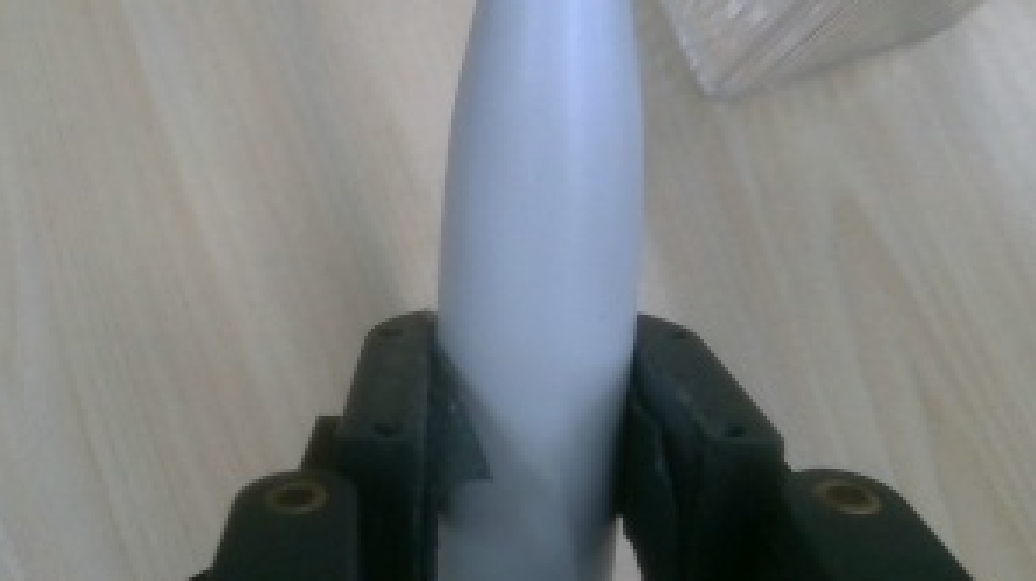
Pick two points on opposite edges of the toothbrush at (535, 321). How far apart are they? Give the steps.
Physical size ≈ 2.3 cm
Opposite edges: (440, 315), (635, 328)
Size in the image = √((635 - 440)² + (328 - 315)²) = 195 px
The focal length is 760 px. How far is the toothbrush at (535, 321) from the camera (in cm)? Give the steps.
Depth = focal length × physical size / size in the image = 760 × 2.3 / 195 = 9.0 cm
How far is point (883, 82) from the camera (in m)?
0.19
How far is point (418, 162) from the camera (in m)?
0.18
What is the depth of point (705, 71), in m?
0.18
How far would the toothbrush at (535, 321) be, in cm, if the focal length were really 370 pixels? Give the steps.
Depth = focal length × physical size / size in the image = 370 × 2.3 / 195 = 4.4 cm
